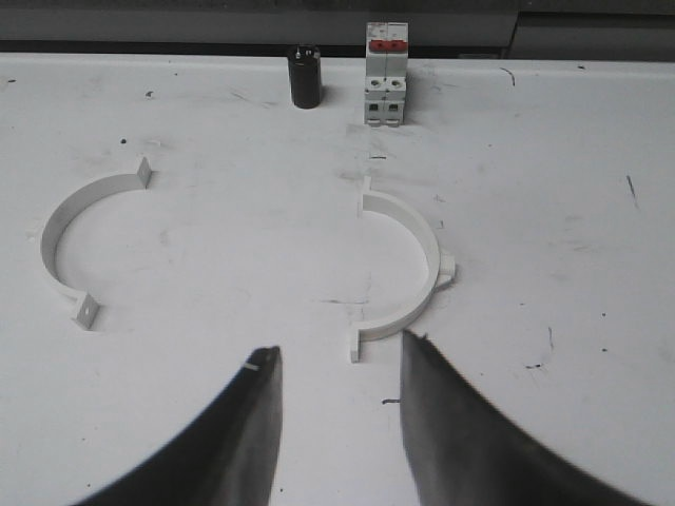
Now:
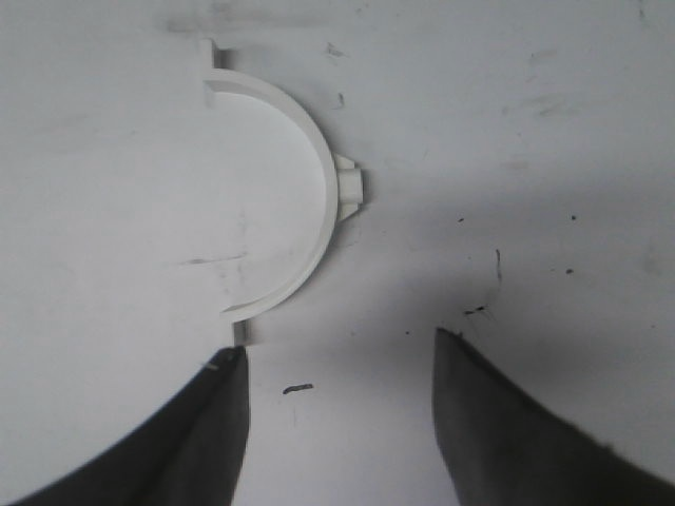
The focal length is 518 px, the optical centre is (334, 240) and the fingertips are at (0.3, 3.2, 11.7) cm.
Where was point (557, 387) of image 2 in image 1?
[598, 436]
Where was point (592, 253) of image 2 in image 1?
[620, 340]
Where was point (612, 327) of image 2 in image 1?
[641, 396]
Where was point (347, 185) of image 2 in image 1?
[446, 262]
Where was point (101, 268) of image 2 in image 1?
[268, 295]
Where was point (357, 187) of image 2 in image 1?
[453, 265]
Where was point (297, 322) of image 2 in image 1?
[398, 352]
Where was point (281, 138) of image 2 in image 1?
[401, 239]
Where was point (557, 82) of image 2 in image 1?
[584, 234]
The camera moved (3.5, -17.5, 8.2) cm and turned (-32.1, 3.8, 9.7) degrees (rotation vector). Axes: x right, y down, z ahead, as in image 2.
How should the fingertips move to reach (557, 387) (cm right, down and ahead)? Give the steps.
Match in image 1: (598, 436)
Lens distortion: small
Corrected for the turn = (598, 436) rotated by (32.1, -3.8, -9.7) degrees = (553, 94)
Parallax in y = 94 - 387 = -293 px
Pixels from centre = 94 - 240 = -146 px
Depth = (focal length * move down - pixels from centre * move ahead) / parallax = (518 * (-17.5) - (-146) * 8.2) / (-293) = (-9065 - (-1197.2)) / (-293) = -7867.8 / (-293) = 26.9 cm
Right of the camera ≈ 11.4 cm
Down from the camera ≈ 7.5 cm
From the fingertips = (right, down, depth) - fingertips = (11.4, 7.5, 26.9) - (0.3, 3.2, 11.7) = (11.1, 4.3, 15.2) cm
Would closing now pinch that exact spot? no
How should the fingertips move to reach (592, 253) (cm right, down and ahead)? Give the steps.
Match in image 1: (620, 340)
Lens distortion: small
Corrected for the turn = (620, 340) rotated by (32.1, -3.8, -9.7) degrees = (584, -9)
Parallax in y = -9 - 253 = -262 px
Pixels from centre = -9 - 240 = -249 px
Depth = (focal length * move down - pixels from centre * move ahead) / parallax = (518 * (-17.5) - (-249) * 8.2) / (-262) = (-9065 - (-2041.8)) / (-262) = -7023.2 / (-262) = 26.8 cm
Right of the camera ≈ 13.2 cm
Down from the camera ≈ 0.7 cm
From the fingertips = (right, down, depth) - fingertips = (13.2, 0.7, 26.8) - (0.3, 3.2, 11.7) = (12.9, -2.5, 15.1) cm
Would closing now pinch that exact spot? no
